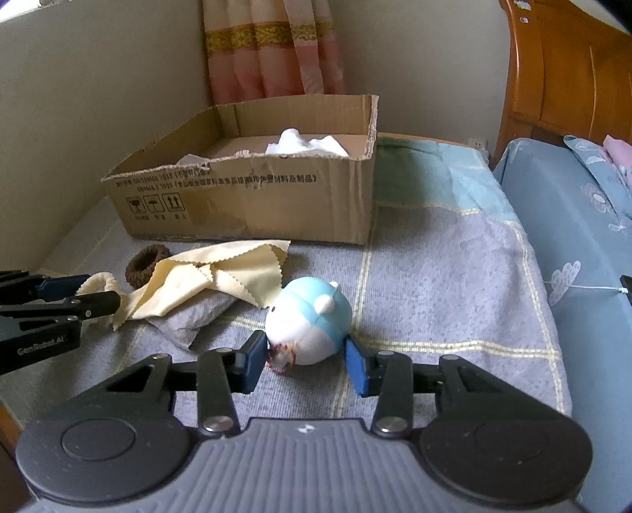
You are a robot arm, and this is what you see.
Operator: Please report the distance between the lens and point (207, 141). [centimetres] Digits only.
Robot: 39.8
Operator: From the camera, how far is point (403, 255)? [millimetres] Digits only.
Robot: 227
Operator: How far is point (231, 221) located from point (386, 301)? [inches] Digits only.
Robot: 5.5
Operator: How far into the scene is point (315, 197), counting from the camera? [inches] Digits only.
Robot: 8.1
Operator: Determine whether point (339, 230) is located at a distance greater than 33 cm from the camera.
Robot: No
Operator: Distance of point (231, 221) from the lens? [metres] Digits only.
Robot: 0.239
